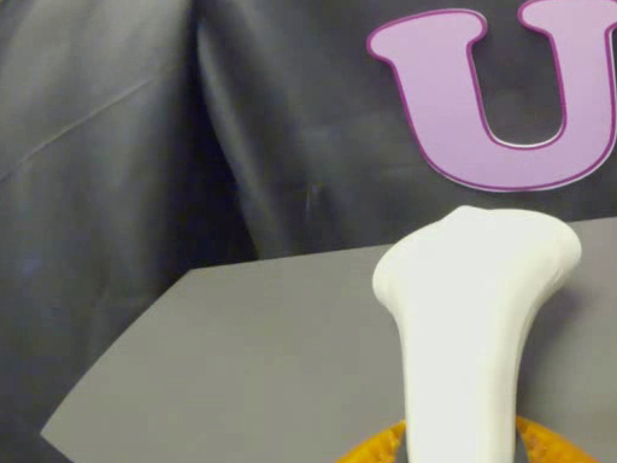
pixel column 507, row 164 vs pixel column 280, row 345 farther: Pixel column 507, row 164.
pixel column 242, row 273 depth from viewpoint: 45.1 cm.
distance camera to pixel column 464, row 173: 48.9 cm.
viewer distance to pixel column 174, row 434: 22.7 cm.
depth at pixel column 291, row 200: 57.1 cm.
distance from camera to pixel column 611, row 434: 10.7 cm.
